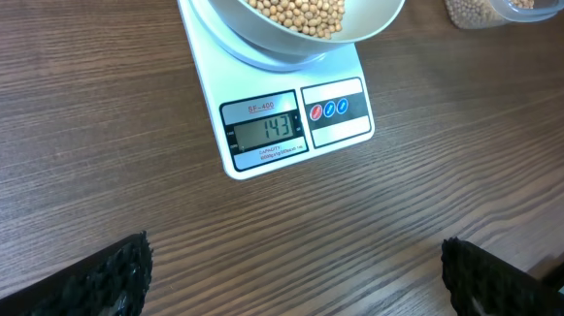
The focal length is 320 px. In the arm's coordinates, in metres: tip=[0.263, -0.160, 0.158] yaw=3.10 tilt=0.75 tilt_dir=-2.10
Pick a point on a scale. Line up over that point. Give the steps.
Scale: pixel (289, 104)
Where the gripper would land: (216, 221)
Offset right in the image ≈ 0.052 m
Offset up in the image ≈ 0.098 m
Image right, in the arm's axes = (cos(yaw), sin(yaw)) = (cos(3.10), sin(3.10)) = (-0.999, 0.042)
Image up, in the arm's axes = (-sin(yaw), cos(yaw)) = (-0.042, -0.999)
Move = offset right * image right + offset up * image up = 0.052 * (-0.999, 0.042) + 0.098 * (-0.042, -0.999) = (-0.056, -0.096) m
Target = tip + move = (0.263, -0.160) + (-0.056, -0.096) = (0.207, -0.256) m
Length of the move = sqrt((-0.056)^2 + (-0.096)^2) = 0.111 m
Lined up to begin with (within 0.02 m)? 0.111 >= 0.02, so no
